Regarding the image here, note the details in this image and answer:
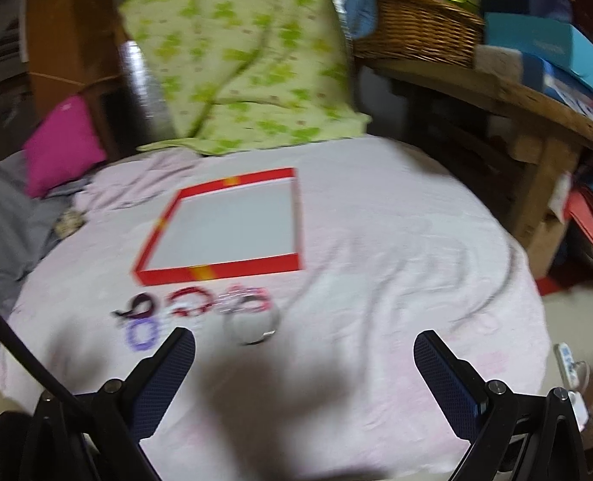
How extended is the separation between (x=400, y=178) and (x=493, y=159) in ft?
1.24

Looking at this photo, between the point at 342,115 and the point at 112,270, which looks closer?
the point at 112,270

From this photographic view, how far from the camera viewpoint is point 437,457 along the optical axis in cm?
15.0

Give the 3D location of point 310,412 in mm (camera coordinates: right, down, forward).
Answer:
(13, 160, 210)

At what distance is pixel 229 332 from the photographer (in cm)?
28.5

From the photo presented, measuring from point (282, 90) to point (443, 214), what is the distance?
730mm

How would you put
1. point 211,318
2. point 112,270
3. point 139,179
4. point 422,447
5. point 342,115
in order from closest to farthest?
point 422,447 → point 211,318 → point 112,270 → point 139,179 → point 342,115

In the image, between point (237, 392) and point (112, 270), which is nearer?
point (237, 392)

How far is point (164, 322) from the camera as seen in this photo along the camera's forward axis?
30.3cm

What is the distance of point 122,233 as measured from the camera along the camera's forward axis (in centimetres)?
49.7

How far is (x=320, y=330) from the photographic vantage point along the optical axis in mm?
274

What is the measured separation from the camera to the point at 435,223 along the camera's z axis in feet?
1.30

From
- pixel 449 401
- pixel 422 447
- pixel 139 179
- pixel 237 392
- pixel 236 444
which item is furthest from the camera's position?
pixel 139 179

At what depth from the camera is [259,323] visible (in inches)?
11.37

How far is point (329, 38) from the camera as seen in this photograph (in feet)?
2.59

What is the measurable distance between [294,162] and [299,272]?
0.39 meters

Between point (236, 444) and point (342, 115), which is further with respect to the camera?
point (342, 115)

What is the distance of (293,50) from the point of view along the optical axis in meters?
0.83

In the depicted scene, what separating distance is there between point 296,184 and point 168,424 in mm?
466

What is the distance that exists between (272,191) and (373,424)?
432mm

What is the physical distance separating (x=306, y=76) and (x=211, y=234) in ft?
2.51

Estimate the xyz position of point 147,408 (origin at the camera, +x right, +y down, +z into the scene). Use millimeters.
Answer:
(-46, 51, 60)

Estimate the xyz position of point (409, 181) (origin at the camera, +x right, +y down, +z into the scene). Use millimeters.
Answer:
(239, -129, 516)
